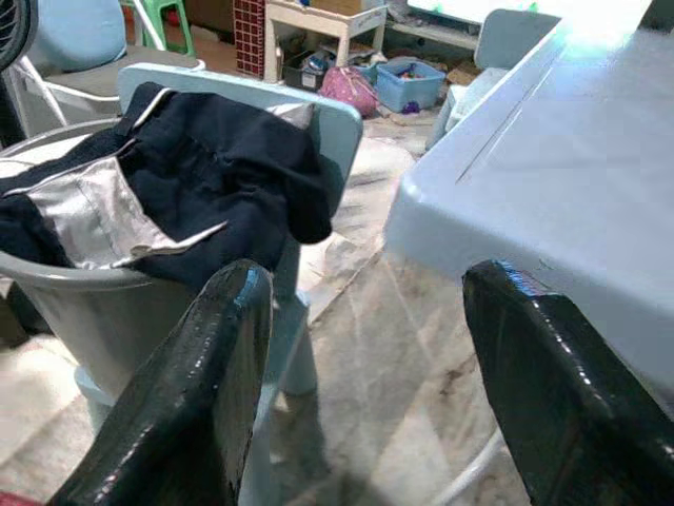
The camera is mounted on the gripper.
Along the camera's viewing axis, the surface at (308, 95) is 21.6 inches out.
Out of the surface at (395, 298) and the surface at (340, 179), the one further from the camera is the surface at (395, 298).
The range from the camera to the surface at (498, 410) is 3.4 inches.
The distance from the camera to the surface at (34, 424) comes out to 33.3 inches.
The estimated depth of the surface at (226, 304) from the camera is 2.9 inches.
